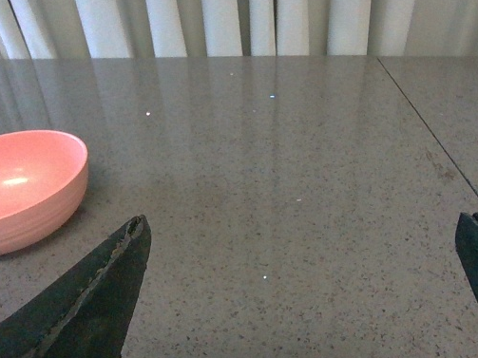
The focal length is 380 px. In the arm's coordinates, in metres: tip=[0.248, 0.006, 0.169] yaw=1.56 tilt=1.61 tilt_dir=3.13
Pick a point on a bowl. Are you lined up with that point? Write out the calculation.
Bowl: pixel (20, 180)
Going straight down, the gripper lands: below the image
Error right in the image ≈ -0.243 m
Error up in the image ≈ 0.220 m
Image right, in the arm's axes = (cos(yaw), sin(yaw)) = (cos(1.56), sin(1.56)) = (0.011, 1.000)
Image up, in the arm's axes = (-sin(yaw), cos(yaw)) = (-1.000, 0.011)
Move = error right × image right + error up × image up = -0.243 × (0.011, 1.000) + 0.220 × (-1.000, 0.011) = (-0.223, -0.241) m
Target = tip + move = (0.248, 0.006) + (-0.223, -0.241) = (0.025, -0.235) m
Length of the move = √((-0.223)² + (-0.241)²) = 0.328 m
Lined up (within 0.02 m)? 0.328 ≥ 0.02, so no
